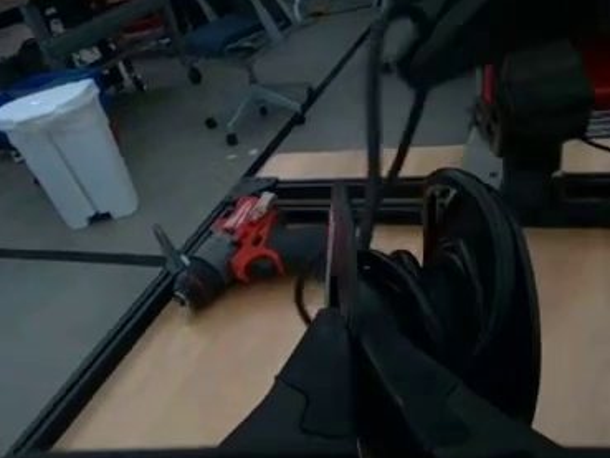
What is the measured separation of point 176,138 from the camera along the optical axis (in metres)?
3.38

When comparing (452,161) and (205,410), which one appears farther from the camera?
(452,161)

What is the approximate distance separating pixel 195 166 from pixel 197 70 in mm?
1746

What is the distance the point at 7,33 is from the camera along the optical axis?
11.795ft

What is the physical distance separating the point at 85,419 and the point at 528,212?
473mm

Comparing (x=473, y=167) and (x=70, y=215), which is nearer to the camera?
(x=473, y=167)

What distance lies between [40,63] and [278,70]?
5.196 feet

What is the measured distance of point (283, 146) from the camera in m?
2.83

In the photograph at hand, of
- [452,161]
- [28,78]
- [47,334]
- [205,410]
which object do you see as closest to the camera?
[205,410]

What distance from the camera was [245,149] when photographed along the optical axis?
296.5 cm

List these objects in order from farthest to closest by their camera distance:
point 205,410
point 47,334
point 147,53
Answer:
point 147,53 → point 47,334 → point 205,410

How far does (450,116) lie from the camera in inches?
105.80

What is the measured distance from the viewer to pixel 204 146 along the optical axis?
3.14 meters

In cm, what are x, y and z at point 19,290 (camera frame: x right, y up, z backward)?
(-125.9, -27.0, -233.7)

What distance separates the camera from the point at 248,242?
1.895 feet

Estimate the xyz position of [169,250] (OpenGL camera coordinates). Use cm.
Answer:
(-15.7, -2.5, -62.1)

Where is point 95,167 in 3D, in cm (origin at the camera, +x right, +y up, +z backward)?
(-99.2, 28.7, -253.5)

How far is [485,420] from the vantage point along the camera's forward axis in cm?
6.3

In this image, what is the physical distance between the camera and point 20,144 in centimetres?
241.2

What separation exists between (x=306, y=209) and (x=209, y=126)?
287.9cm

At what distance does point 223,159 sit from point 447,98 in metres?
1.24

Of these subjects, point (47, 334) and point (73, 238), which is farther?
point (73, 238)

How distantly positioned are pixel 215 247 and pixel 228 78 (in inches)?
149.23
